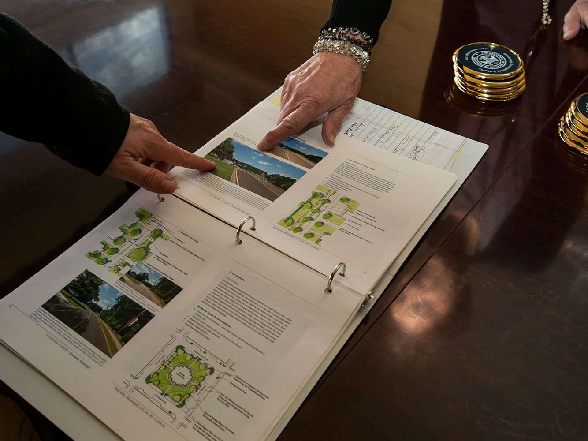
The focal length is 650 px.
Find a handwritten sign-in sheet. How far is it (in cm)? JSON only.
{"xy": [402, 135], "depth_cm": 73.9}
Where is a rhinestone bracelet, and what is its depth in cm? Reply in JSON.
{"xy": [351, 39], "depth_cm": 80.1}
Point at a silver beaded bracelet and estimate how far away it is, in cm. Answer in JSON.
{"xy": [343, 50], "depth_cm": 79.4}
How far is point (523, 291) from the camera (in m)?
0.601
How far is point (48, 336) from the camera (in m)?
0.563
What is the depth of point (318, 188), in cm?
67.4
